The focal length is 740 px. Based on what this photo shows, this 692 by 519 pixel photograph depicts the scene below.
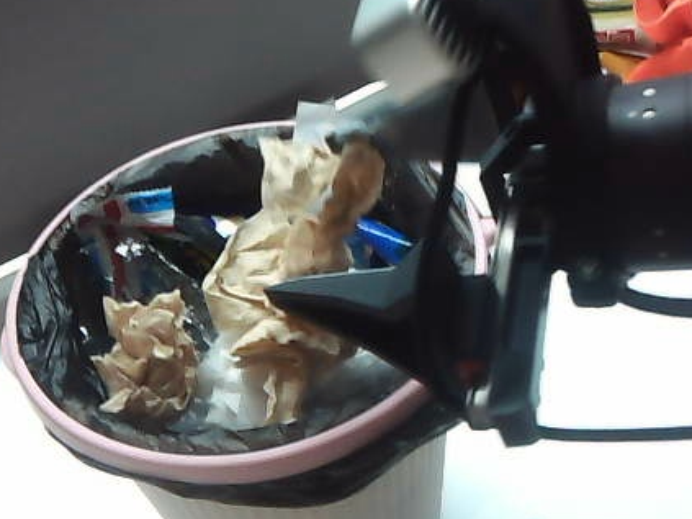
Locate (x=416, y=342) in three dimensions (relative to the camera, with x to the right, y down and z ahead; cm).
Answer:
(2.1, 2.5, 22.7)

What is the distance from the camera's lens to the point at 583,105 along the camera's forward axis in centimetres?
22.5

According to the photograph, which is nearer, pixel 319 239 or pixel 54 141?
pixel 319 239

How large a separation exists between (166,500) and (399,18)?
0.963ft

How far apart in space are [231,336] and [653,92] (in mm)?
217

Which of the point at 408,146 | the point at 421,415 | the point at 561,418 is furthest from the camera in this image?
the point at 561,418

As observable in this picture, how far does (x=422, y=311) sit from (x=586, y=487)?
1.316ft

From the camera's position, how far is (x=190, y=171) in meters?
0.459

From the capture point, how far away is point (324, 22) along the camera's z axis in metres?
0.857

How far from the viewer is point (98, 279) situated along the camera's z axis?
1.388ft

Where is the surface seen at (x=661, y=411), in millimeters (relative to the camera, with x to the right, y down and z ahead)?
(245, 119, 596)

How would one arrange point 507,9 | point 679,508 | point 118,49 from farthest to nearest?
1. point 118,49
2. point 679,508
3. point 507,9

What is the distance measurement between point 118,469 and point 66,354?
0.072 meters

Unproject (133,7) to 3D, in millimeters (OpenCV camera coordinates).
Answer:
(-207, -245, 716)

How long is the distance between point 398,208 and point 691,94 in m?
0.229

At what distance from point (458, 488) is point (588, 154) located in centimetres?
40.6

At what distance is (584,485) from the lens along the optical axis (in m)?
0.561

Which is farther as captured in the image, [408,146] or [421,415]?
[421,415]

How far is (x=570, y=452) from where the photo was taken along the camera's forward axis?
1.906ft

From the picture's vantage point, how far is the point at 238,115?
2.808 ft

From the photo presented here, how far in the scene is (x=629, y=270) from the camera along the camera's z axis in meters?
0.228

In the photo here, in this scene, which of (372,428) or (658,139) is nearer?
(658,139)

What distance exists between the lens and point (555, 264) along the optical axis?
0.230 meters
